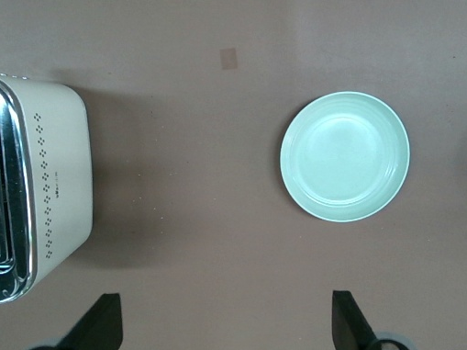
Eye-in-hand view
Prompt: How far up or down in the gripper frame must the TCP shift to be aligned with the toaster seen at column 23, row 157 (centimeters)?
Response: 5.3 cm up

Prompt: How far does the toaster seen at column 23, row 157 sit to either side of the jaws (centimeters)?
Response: 22.3 cm left

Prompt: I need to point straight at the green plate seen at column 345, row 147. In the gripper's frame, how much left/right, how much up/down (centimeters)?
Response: 15.5 cm right / 5.6 cm up

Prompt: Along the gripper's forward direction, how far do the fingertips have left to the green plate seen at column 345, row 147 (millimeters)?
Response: About 393 mm

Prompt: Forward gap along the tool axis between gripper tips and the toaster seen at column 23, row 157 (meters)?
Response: About 0.201 m

